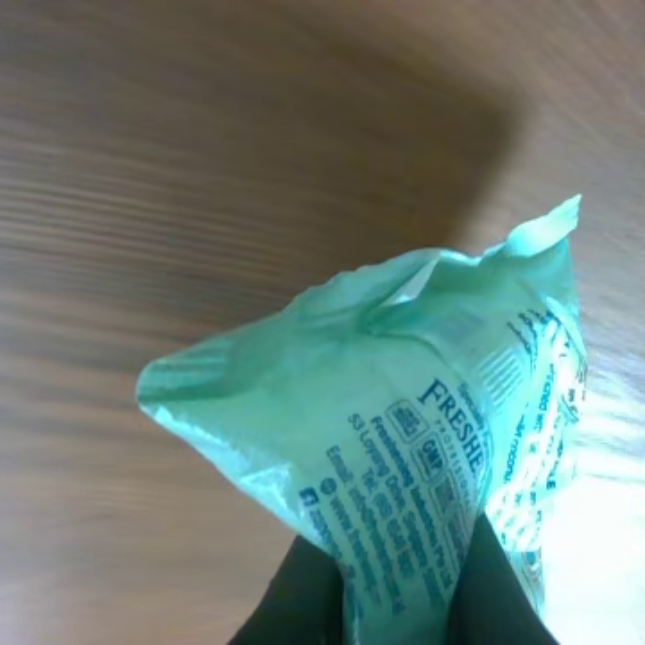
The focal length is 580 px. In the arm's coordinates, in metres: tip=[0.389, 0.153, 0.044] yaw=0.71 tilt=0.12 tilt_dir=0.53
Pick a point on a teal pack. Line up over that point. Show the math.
Teal pack: at (378, 405)
Spot straight below the gripper: (366, 370)
Offset right in the image ≈ -0.003 m
Offset up in the image ≈ 0.033 m (measured parallel to the ground, though from here the point appears below the landing spot)
Image right, in the arm's axes = (cos(yaw), sin(yaw)) = (cos(0.71), sin(0.71)) = (0.758, 0.652)
Image up, in the arm's axes = (-sin(yaw), cos(yaw)) = (-0.652, 0.758)
Move = offset right × image right + offset up × image up = -0.003 × (0.758, 0.652) + 0.033 × (-0.652, 0.758) = (-0.024, 0.023) m
New position = tip + move = (0.389, 0.153) + (-0.024, 0.023) = (0.365, 0.176) m
Length of the move = √((-0.024)² + 0.023²) = 0.033 m
Lined up before the move (within 0.02 m)? 0.033 ≥ 0.02, so no
